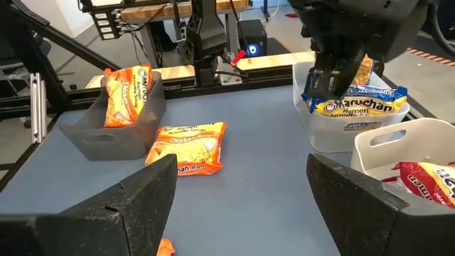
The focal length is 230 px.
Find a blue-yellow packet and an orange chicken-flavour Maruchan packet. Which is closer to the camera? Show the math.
Blue-yellow packet: at (368, 100), depth ≈ 31.9 cm
Orange chicken-flavour Maruchan packet: at (190, 141), depth ≈ 38.2 cm
Comparison: 31.9 < 38.2
Answer: blue-yellow packet
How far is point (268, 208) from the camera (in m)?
0.32
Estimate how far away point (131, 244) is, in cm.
6.6
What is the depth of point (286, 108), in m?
0.50
